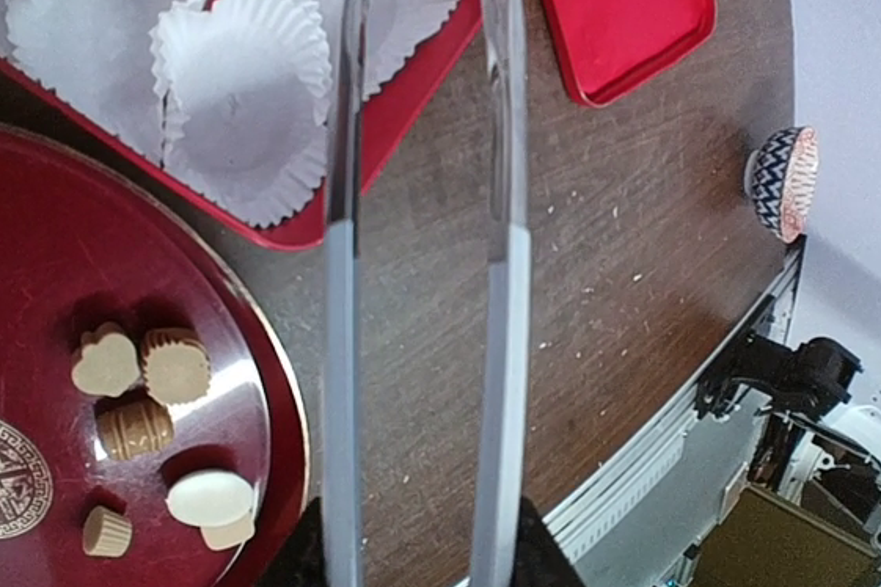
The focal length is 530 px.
Would the horizontal pixel coordinate of the centre be larger than that of the round red plate seen at (27, 248)? Answer: Yes
If this photo were rotated a quarter turn clockwise, which part would the round red plate seen at (27, 248) end up in, bottom or top? Answer: Top
